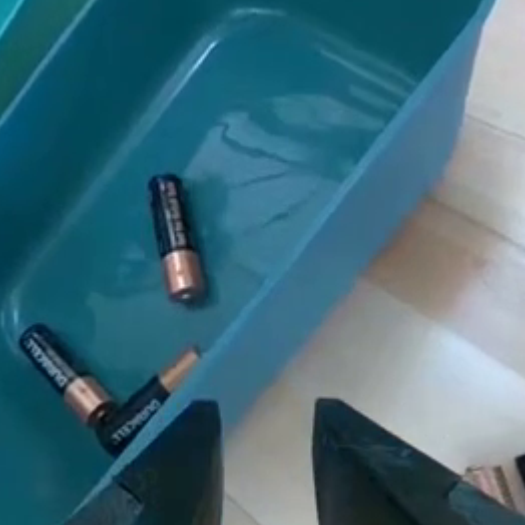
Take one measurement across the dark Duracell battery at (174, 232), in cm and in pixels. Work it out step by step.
Real span ≈ 5.1 cm
Edge pixels: (161, 175), (190, 302)
Span in the image = √((190 − 161)² + (302 − 175)²) = 130 px
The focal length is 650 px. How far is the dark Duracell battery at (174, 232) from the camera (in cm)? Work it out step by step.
Depth = focal length × real span ÷ span in the image = 650 × 5.1 ÷ 130 = 25.5 cm
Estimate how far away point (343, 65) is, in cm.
23.9
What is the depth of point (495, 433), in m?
0.194
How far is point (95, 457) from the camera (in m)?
0.235
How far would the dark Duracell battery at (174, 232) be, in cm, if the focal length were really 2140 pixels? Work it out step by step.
Depth = focal length × real span ÷ span in the image = 2140 × 5.1 ÷ 130 = 84.0 cm
